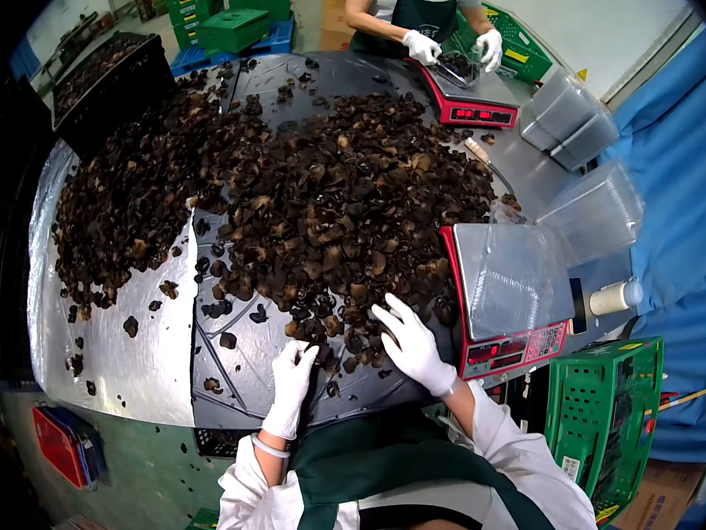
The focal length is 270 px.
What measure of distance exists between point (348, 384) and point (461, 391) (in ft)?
0.706

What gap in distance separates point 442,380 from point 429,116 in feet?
2.308

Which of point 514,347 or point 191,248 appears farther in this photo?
point 191,248

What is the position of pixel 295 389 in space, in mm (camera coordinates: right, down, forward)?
(-95, 198, 398)

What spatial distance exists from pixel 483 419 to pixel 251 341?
43.2 cm

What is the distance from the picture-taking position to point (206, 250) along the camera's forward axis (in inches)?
21.16

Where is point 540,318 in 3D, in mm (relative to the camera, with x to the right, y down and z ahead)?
(371, 105, 440)

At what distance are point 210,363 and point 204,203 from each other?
343mm

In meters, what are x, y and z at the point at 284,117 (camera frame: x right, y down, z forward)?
(-0.189, -0.396, 0.641)

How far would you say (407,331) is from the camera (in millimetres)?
419

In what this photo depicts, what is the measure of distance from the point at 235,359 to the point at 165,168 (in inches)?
19.19

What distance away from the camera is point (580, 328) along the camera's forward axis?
0.554 metres

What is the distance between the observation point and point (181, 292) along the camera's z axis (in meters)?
0.507

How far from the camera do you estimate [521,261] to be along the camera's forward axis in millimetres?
470

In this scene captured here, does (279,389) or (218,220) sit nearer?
(279,389)

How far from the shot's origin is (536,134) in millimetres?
694

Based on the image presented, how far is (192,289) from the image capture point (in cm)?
50.6

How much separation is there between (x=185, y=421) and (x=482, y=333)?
62.9 cm

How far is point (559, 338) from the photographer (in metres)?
0.489

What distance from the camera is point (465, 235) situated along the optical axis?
475mm

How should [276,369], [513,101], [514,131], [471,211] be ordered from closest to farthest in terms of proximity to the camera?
1. [276,369]
2. [471,211]
3. [513,101]
4. [514,131]

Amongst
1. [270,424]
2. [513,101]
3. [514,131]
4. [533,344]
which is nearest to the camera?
[270,424]

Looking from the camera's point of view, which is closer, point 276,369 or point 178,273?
point 276,369
